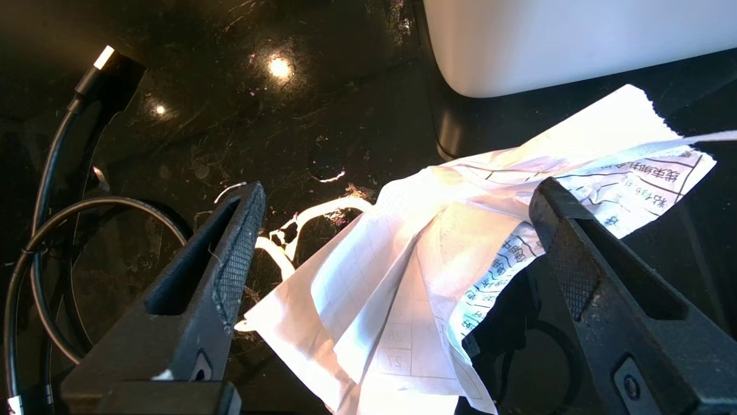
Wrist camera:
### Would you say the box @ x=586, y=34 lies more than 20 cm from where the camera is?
No

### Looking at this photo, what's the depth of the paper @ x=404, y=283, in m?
Around 0.121 m.

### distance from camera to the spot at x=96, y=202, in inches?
Roughly 7.6 in.

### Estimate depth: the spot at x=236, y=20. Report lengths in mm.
The depth is 197 mm.

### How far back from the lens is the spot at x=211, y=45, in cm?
It's 19.8 cm away.

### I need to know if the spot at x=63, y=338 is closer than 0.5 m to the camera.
Yes

